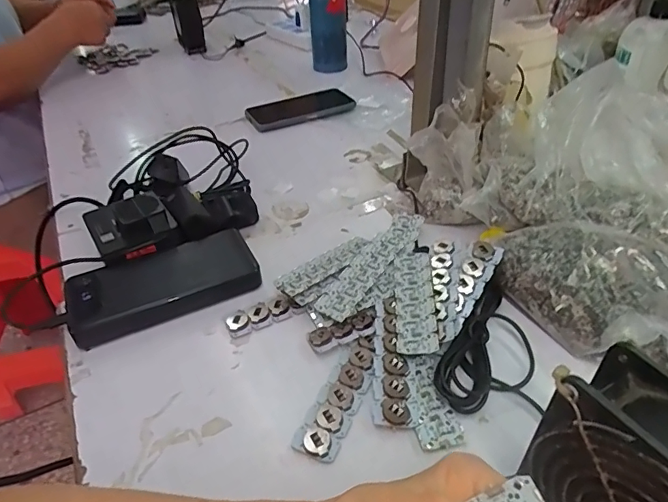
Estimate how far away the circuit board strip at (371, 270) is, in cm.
41.6
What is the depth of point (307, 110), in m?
0.699
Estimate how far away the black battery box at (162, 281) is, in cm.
40.5
